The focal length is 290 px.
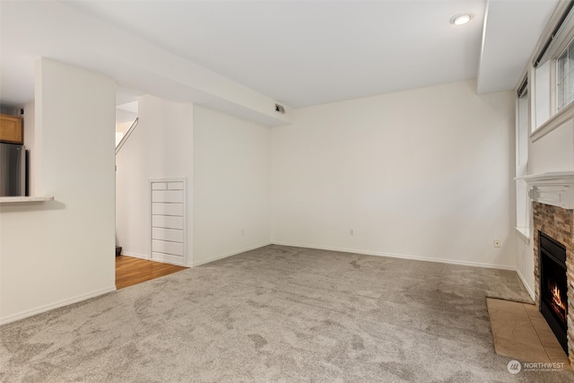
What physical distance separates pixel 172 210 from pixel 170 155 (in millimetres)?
898

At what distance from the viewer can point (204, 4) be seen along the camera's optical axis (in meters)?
2.61

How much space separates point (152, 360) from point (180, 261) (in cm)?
271

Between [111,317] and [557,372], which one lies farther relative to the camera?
[111,317]

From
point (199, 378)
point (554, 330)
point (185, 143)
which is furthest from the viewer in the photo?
point (185, 143)

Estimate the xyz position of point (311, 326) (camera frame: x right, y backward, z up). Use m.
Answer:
(0.21, -2.49, -1.17)

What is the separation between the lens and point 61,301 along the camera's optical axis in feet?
9.70

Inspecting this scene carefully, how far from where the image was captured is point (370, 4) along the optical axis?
2623mm

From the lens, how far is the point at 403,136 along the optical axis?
500 cm

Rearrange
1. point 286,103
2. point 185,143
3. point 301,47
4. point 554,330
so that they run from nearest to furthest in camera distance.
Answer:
point 554,330 → point 301,47 → point 185,143 → point 286,103

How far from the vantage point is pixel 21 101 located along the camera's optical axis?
4.77 metres

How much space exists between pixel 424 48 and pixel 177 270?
446cm

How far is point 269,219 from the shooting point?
6371mm

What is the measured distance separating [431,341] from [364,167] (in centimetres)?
349

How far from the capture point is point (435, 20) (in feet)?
9.41

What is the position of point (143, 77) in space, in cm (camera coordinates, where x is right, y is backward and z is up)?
(-171, -345, 136)

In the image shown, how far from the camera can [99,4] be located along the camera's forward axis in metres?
2.60

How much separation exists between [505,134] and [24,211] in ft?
19.5

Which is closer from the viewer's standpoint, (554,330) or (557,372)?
(557,372)

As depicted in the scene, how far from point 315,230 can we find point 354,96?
269 cm

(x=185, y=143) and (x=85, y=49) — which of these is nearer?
(x=85, y=49)

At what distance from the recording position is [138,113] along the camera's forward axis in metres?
5.10

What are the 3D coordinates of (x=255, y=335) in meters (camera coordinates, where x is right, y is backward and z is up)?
(-0.26, -2.35, -1.17)
